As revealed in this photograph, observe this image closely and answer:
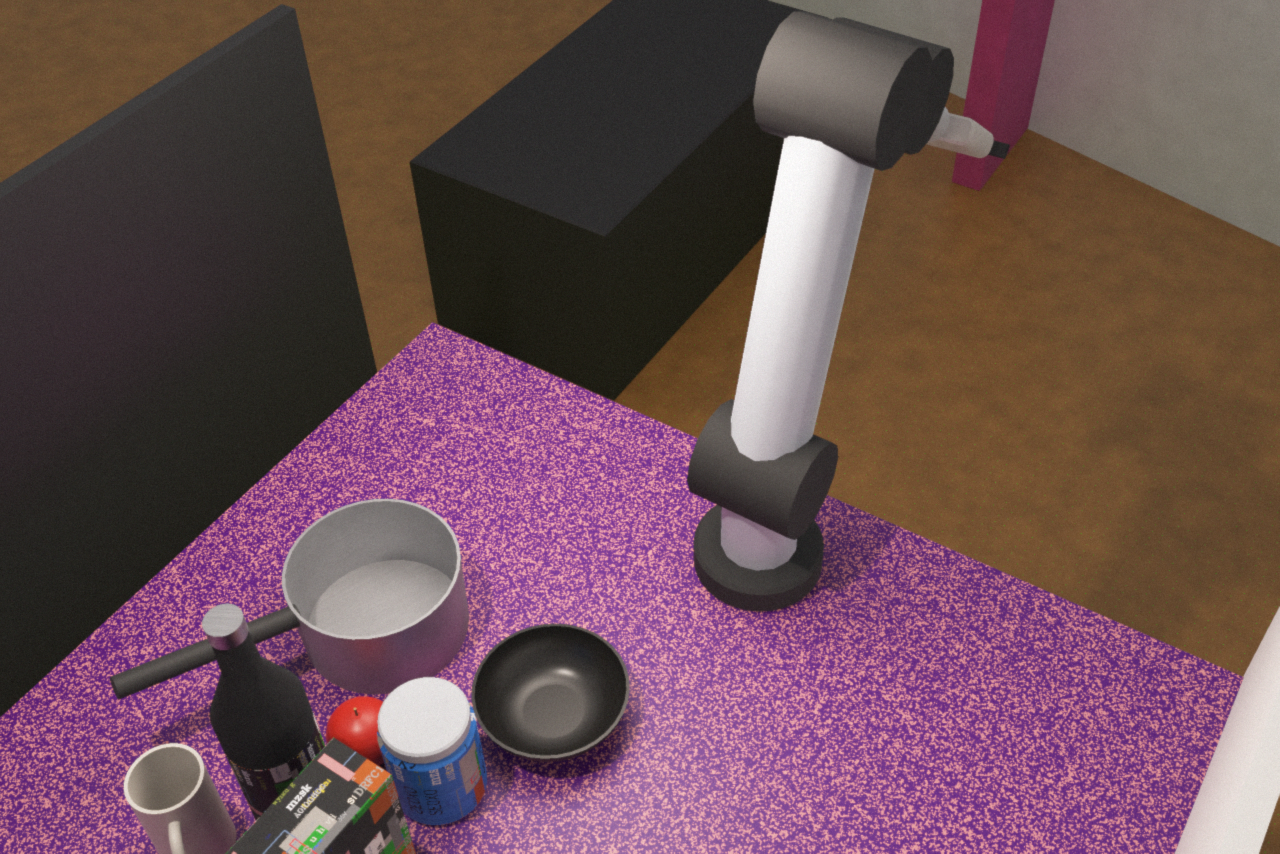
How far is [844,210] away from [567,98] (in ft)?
5.67

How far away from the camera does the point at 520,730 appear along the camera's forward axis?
1283mm

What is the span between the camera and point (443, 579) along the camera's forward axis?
1.41m

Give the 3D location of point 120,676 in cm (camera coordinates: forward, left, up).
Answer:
(119.3, 45.3, -21.8)

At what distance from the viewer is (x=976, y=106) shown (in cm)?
306.7

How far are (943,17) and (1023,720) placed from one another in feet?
8.23

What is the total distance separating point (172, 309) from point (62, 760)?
48.9 cm

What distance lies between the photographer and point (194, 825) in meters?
1.14

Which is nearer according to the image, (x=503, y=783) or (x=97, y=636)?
(x=503, y=783)

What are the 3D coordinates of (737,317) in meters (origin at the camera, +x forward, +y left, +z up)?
(2.924, -0.208, 0.234)

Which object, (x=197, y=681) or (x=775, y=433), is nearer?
(x=775, y=433)

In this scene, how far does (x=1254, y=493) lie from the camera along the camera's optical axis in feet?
8.35

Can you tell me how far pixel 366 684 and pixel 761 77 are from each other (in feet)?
2.20

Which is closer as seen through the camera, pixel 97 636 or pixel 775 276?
pixel 775 276

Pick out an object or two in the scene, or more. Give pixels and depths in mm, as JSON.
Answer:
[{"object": "bowl", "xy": [550, 692], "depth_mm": 1312}, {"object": "bottle", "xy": [258, 712], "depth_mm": 1061}]

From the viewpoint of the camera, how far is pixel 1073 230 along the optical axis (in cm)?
310.1

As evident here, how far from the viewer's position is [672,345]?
2.87 metres

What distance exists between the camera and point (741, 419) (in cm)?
126.4
